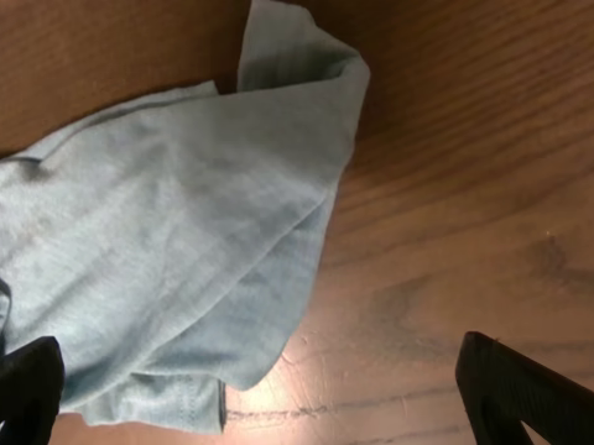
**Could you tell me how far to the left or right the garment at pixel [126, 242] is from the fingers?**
left 6.2 cm

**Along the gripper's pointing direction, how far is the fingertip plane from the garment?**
9.8 cm

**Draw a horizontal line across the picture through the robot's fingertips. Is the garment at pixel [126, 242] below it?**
no

